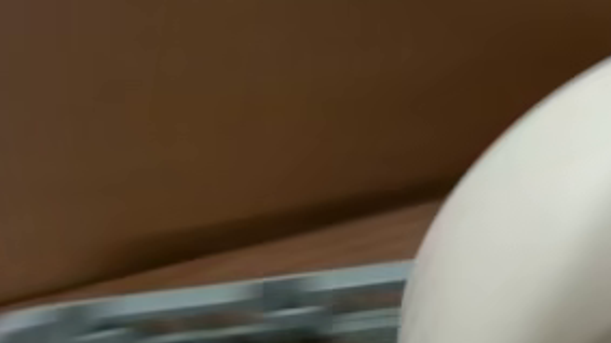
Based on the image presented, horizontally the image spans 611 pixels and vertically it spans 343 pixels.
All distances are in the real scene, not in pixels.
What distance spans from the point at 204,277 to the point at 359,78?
0.17m

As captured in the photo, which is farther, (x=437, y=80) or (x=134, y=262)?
(x=134, y=262)

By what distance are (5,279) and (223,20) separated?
0.798 ft

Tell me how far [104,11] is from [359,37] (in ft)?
0.35

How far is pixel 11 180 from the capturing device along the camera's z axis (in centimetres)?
36.6

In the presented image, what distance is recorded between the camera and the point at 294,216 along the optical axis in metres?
0.43

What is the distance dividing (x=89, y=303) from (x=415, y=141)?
7.34 inches

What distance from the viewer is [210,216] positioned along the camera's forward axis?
0.42 meters

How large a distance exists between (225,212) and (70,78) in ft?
0.44

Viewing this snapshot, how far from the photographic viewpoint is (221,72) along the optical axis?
1.061ft

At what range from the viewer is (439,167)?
0.41 m

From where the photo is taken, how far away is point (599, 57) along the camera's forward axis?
1.158 ft

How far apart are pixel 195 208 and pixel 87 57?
130 millimetres

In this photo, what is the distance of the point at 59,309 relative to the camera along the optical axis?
1.079 ft

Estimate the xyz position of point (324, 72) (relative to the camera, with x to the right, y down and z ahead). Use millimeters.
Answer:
(10, -46, 334)

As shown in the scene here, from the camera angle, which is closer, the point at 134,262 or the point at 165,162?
the point at 165,162

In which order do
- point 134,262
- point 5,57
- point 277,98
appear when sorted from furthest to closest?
1. point 134,262
2. point 277,98
3. point 5,57

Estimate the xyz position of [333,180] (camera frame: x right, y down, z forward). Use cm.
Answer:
(1.7, 0.5, 40.9)

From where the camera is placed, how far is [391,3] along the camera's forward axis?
0.997ft

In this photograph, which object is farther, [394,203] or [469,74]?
[394,203]

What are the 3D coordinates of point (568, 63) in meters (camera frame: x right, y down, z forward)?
(0.137, -0.056, 0.354)

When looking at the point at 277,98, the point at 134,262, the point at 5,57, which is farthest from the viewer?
the point at 134,262

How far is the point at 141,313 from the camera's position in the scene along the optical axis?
32.3 cm
